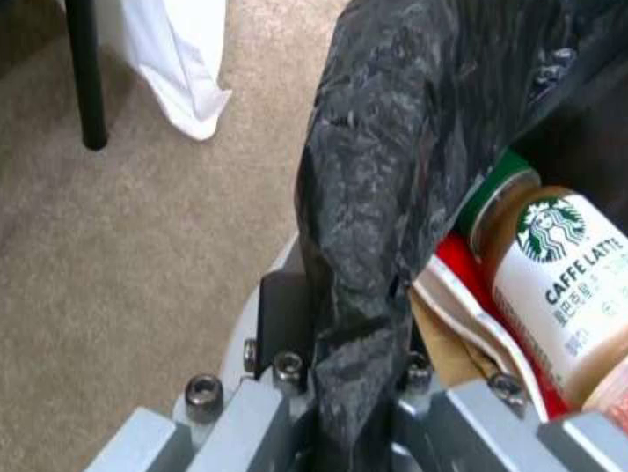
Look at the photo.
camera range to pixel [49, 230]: 40 centimetres.
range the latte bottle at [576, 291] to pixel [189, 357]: 32 centimetres.
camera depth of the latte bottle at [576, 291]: 16 centimetres.
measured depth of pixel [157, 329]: 39 centimetres.
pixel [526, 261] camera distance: 17 centimetres.
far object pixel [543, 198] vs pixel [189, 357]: Pixel [189, 357].
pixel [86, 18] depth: 36 centimetres.
